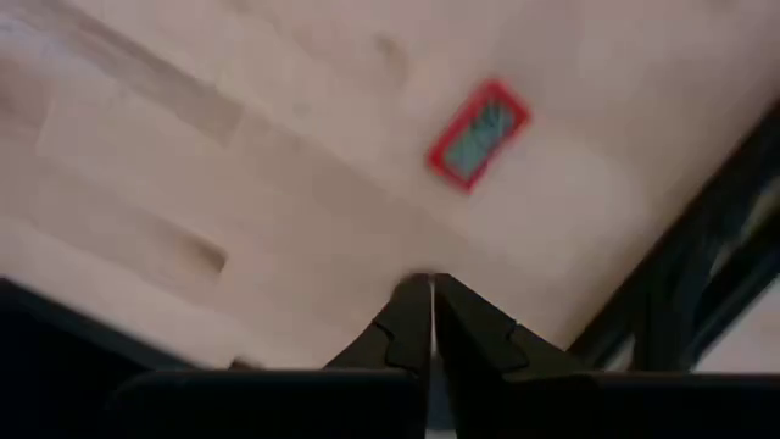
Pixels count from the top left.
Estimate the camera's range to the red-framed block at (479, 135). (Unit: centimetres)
23.5 centimetres or so.

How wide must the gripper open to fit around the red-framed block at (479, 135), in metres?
The red-framed block at (479, 135): about 0.034 metres.

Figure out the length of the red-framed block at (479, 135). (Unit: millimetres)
65 millimetres end to end.

